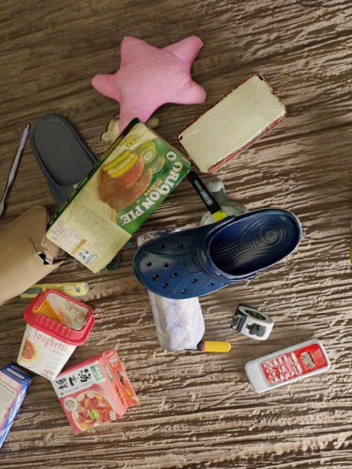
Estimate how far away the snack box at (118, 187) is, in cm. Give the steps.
Opposite edges: (165, 140), (69, 255)
True size ~ 24.3 cm
Apparent size = sqrt((165 - 69)**2 + (255 - 140)**2) = 150 px
Focal length ~ 600 px
Depth = focal length * true size / apparent size = 600 * 24.3 / 150 = 97.2 cm
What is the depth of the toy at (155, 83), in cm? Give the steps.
Opposite edges: (93, 88), (203, 88)
True size ~ 18.2 cm
Apparent size = 203 - 93 = 110 px
Depth = focal length * true size / apparent size = 600 * 18.2 / 110 = 99.3 cm
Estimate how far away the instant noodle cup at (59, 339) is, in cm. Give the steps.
Opposite edges: (70, 296), (32, 372)
True size ~ 15.1 cm
Apparent size = sqrt((70 - 32)**2 + (372 - 296)**2) = 85 px
Depth = focal length * true size / apparent size = 600 * 15.1 / 85 = 106.6 cm
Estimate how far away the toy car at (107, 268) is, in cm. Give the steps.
Opposite edges: (63, 255), (121, 255)
True size ~ 10.4 cm
Apparent size = 121 - 63 = 58 px
Depth = focal length * true size / apparent size = 600 * 10.4 / 58 = 107.6 cm
